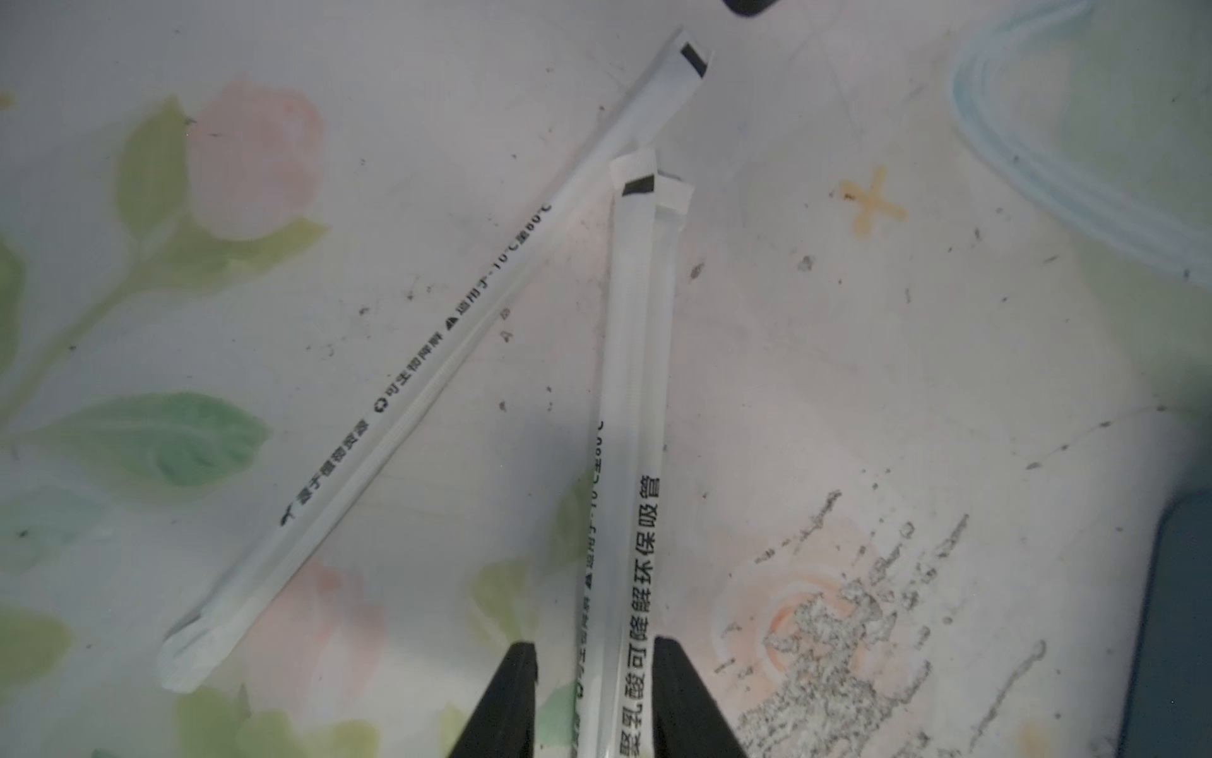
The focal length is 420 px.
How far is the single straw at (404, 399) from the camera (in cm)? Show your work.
Actual size ~ 23.5 cm
Edge pixels: (163, 685), (700, 49)
Apparent size = sqrt((700 - 163)**2 + (685 - 49)**2) = 832 px
Depth = focal length * actual size / apparent size = 420 * 23.5 / 832 = 11.9 cm
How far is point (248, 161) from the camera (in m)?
0.123
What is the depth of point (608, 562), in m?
0.127
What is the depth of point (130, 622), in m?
0.115
